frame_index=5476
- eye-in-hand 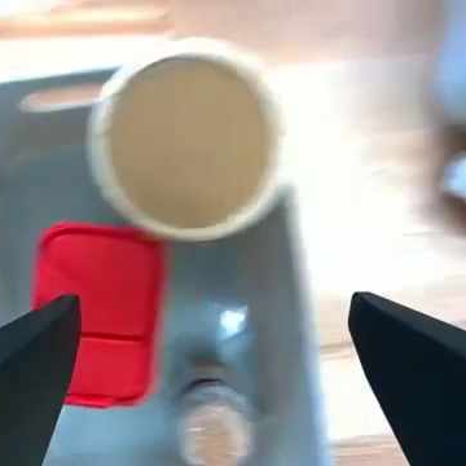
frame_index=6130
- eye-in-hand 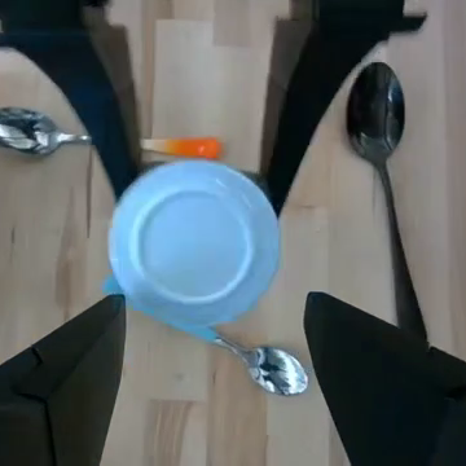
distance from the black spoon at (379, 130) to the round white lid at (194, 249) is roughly 9.6 inches
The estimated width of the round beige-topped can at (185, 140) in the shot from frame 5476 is 2.3 inches.
